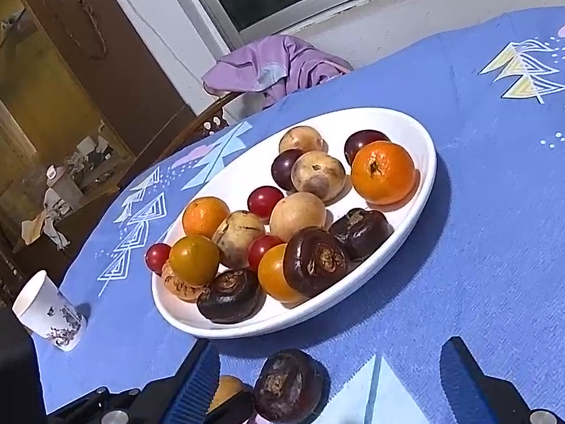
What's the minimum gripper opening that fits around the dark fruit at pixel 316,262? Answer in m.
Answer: 0.037 m, roughly.
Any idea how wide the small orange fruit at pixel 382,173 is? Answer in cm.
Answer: roughly 4.5 cm
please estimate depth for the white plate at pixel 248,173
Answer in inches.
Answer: About 15.7 in.
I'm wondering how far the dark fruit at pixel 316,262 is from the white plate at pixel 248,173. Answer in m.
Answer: Best guess: 0.222 m.
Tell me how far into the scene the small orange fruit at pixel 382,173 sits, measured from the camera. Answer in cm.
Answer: It's about 25.1 cm away.
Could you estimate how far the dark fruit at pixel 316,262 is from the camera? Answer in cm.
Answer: It's about 21.0 cm away.
